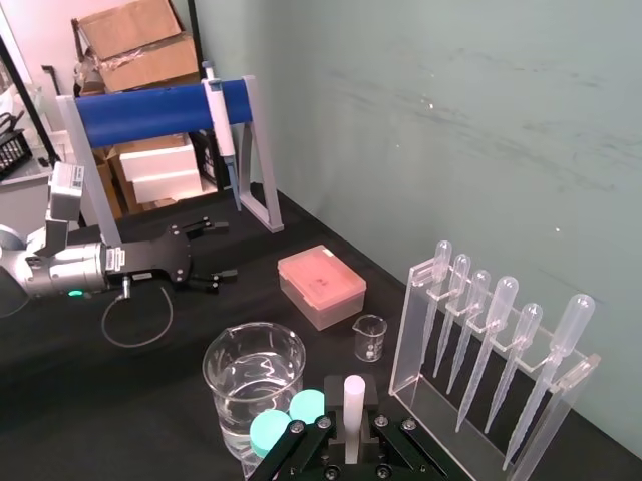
Question: Estimate the true distance between the spot at (528, 74) and the spot at (364, 261). No need to be exact. Spell it out.
Answer: Four hundred seven millimetres

Question: Can you tell how far the spot at (231, 368) is from the camera? No need to be exact. Spell it out.
Answer: Four hundred six millimetres

Question: How long would a straight line from the spot at (5, 403) to the spot at (595, 75) be? No need to be exact. Spell it out.
Answer: Eight hundred eighty-two millimetres

Question: Which is closer: the spot at (5, 403), the spot at (595, 75)?
Answer: The spot at (5, 403)

